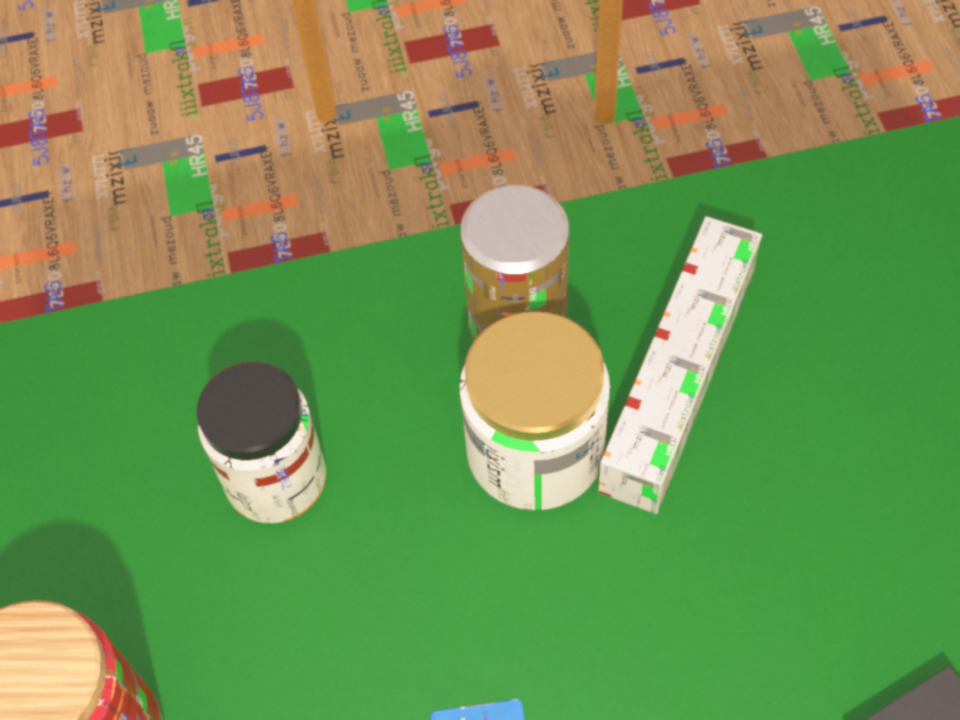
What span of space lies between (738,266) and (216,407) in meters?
0.352

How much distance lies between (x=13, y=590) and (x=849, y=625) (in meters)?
0.516

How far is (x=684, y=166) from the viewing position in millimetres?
1842

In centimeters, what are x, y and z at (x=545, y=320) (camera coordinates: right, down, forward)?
(3.9, -2.4, 83.1)

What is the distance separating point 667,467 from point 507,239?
0.169m

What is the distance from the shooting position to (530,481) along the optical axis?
2.769 ft

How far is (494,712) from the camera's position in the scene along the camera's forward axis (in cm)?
82.1

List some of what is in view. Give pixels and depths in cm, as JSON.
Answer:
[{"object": "can", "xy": [514, 255], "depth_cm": 83.7}, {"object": "box", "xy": [679, 366], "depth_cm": 88.2}]

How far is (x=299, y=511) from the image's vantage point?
0.881 meters

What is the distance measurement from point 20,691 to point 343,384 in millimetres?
312

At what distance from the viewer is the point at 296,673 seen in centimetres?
83.9

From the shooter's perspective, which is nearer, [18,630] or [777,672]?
[18,630]

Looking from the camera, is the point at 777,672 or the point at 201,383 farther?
the point at 201,383

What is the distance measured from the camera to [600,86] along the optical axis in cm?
182.3

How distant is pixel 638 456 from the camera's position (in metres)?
0.852

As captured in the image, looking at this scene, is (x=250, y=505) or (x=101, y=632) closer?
(x=101, y=632)

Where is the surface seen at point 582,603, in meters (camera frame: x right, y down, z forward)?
(0.063, 0.149, 0.854)

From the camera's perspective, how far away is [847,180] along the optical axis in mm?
1006
